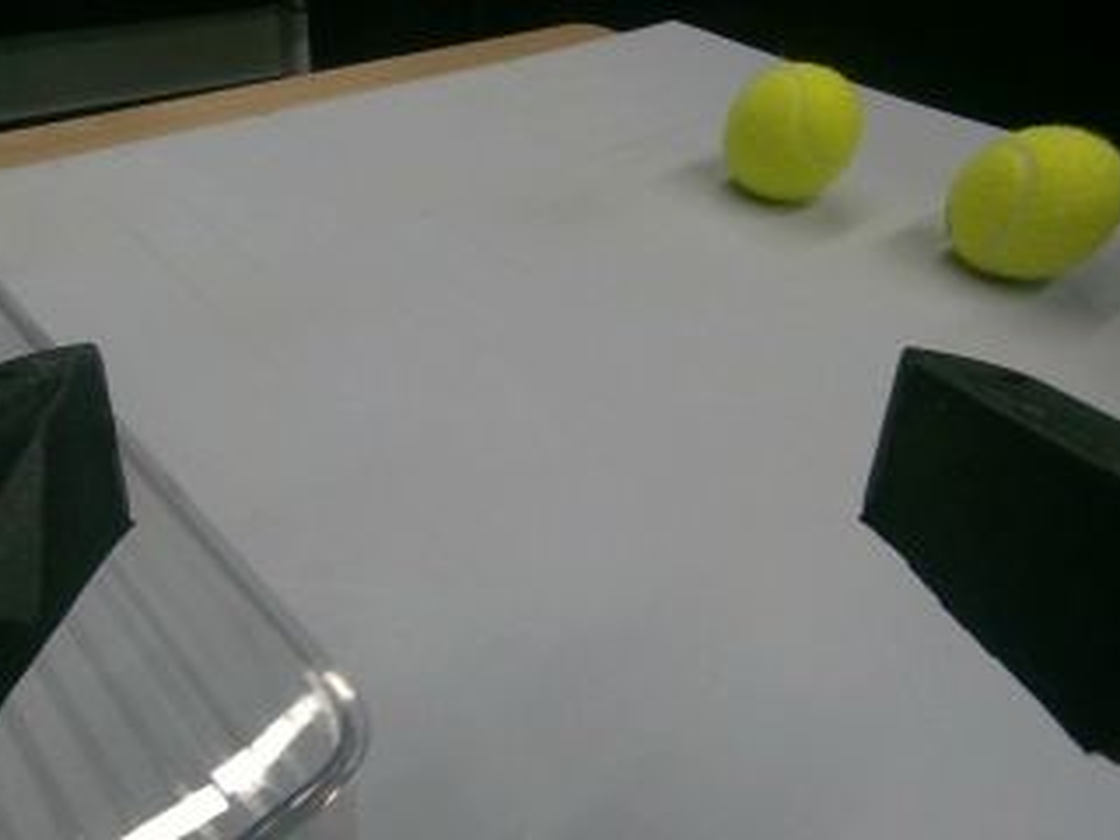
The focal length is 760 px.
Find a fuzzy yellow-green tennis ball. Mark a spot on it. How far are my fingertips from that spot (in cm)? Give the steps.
Where the fingertips would meet: pixel (495, 387), depth ≈ 10.8 cm
Fuzzy yellow-green tennis ball: pixel (1037, 201), depth ≈ 32.1 cm
Forward = object depth - fingertip depth = 32.1 - 10.8 = 21.3 cm
Right of the fingertips ≈ 24.1 cm
Down from the fingertips ≈ -8.9 cm
Distance = √(forward² + right² + down²) = √(21.3² + 24.1² + (-8.9)²) = 33.4 cm
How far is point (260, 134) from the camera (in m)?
0.43
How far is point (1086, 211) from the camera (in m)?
0.32
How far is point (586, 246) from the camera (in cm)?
35.8
